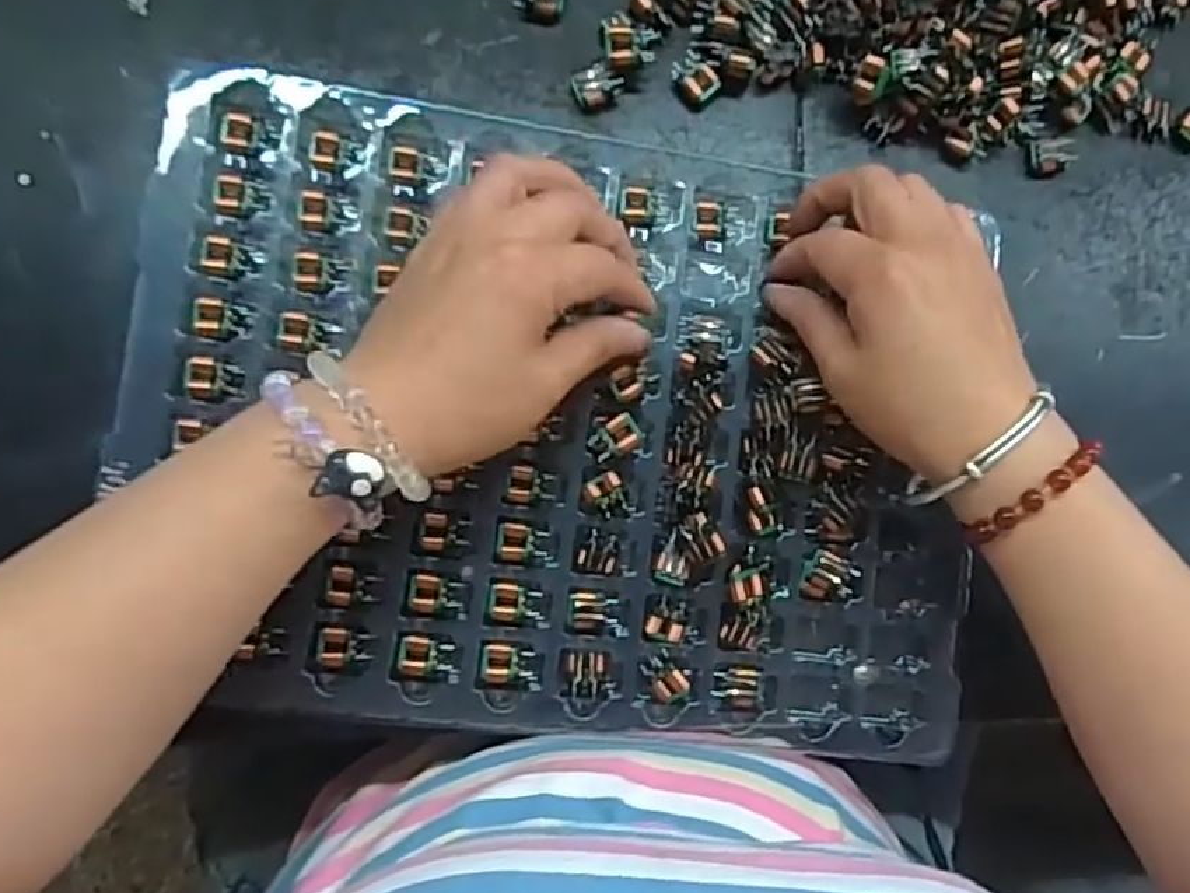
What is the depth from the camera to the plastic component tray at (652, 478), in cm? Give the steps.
Opposite edges: (95, 478), (904, 478)
Actual span parallel to the image plane ≈ 32.2 cm
Span in the image = 904 - 95 = 809 px
Focal length ≈ 830 px
Depth = focal length · actual span / span in the image = 830 · 32.2 / 809 = 33.0 cm
